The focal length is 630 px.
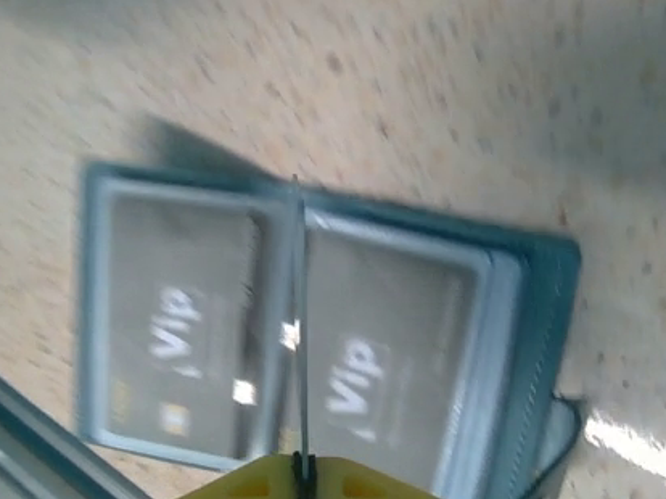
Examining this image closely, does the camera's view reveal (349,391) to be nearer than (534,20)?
No

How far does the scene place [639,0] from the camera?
0.14 meters

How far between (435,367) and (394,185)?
5.2 cm

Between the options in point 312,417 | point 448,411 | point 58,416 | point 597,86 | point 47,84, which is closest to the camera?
point 597,86

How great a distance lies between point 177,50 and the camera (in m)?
0.21

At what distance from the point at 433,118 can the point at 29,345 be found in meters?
0.22

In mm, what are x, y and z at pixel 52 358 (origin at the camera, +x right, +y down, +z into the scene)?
(-128, 50, 280)

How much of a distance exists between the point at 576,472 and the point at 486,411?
2.9 centimetres

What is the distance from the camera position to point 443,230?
0.17m

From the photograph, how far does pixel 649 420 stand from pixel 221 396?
0.13m

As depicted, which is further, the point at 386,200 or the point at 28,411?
the point at 28,411

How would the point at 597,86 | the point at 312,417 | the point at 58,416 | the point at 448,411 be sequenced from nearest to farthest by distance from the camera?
the point at 597,86, the point at 448,411, the point at 312,417, the point at 58,416

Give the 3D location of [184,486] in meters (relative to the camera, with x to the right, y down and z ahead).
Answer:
(-0.060, 0.096, 0.250)

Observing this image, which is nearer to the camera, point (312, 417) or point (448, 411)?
point (448, 411)

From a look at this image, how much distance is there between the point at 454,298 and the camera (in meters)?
0.17

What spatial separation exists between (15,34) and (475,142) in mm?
198

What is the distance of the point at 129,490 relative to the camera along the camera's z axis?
0.897 feet

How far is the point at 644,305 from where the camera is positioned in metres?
0.15

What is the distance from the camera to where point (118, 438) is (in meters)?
0.22

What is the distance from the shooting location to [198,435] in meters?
0.21

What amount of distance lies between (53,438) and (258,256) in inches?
6.89

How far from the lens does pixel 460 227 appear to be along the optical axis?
0.17 metres

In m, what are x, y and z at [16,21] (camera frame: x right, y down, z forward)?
(-0.129, -0.093, 0.251)
